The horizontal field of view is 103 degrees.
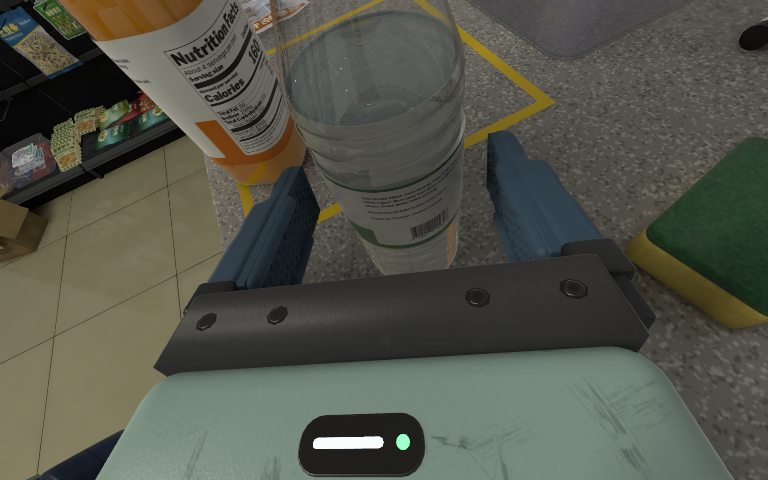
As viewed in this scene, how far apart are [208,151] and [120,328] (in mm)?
1552

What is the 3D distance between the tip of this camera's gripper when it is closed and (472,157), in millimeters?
124

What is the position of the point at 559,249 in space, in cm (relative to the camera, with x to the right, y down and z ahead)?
(4.5, 0.2, 7.9)

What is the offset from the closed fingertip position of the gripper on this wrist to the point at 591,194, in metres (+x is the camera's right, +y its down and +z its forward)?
(0.140, 0.000, 0.064)

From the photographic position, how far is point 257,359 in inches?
2.38

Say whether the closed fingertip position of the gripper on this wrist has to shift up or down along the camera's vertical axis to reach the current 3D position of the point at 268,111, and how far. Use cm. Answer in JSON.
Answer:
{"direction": "up", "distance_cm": 6.4}

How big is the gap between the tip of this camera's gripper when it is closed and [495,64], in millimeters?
223

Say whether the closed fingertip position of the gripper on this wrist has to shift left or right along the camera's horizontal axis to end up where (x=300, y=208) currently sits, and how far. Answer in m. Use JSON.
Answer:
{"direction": "left", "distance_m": 0.043}

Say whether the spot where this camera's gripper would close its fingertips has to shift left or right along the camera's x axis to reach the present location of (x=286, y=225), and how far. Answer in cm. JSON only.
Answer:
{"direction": "left", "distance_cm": 4.3}

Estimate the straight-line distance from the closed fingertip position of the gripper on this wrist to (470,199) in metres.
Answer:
0.101

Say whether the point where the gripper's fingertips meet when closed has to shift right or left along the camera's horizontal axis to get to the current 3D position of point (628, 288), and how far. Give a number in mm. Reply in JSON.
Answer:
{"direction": "right", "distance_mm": 48}

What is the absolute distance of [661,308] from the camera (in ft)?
0.571

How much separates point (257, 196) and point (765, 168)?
13.40 inches

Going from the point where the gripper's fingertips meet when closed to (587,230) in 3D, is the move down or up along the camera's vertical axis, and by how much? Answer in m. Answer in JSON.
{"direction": "down", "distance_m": 0.029}

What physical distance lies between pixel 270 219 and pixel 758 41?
0.383 metres

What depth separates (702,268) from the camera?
0.152m

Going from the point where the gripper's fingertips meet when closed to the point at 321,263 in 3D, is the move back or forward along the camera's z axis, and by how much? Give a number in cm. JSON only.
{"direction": "forward", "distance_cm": 8.1}

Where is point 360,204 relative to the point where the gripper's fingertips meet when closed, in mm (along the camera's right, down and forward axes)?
(-15, 18, -28)

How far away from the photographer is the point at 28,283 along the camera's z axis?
5.135 ft

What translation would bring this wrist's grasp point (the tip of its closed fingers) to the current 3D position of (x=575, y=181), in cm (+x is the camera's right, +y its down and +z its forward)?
(13.3, -1.1, 7.1)
